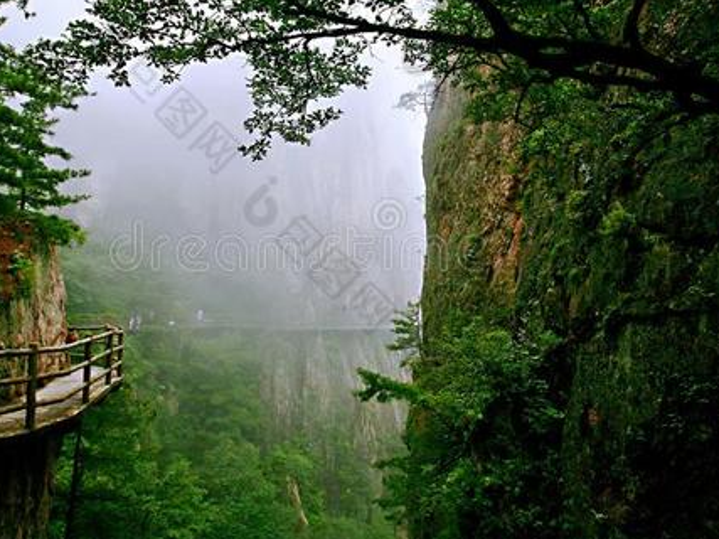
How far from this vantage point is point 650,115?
3.94m

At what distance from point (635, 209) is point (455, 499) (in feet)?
12.1

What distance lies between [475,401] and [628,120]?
341cm

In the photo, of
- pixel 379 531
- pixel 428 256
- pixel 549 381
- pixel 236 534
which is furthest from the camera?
pixel 379 531

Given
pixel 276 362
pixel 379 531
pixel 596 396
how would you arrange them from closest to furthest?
pixel 596 396
pixel 379 531
pixel 276 362

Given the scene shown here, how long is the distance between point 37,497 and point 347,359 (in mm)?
50010

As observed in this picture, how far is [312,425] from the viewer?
4126cm

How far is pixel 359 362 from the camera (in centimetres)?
5639

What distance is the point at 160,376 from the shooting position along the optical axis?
3008 cm

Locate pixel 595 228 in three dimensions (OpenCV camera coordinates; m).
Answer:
(2.87, -0.53, 5.76)

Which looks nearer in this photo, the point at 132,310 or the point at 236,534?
the point at 236,534

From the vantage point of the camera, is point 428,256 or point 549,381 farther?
point 428,256

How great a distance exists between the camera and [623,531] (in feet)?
12.4

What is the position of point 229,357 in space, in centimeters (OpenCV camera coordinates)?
(-1216, 810, 4029)

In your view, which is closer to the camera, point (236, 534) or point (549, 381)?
point (549, 381)

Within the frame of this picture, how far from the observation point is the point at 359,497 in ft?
93.3

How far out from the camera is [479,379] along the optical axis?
5826mm

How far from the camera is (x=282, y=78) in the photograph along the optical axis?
4.05 m

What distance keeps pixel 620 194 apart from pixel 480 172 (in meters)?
5.63

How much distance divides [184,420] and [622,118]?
1082 inches

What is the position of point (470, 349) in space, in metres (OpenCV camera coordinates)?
(1.45, 1.05, 6.15)

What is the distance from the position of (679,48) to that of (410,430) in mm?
7977

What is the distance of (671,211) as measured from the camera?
443 cm
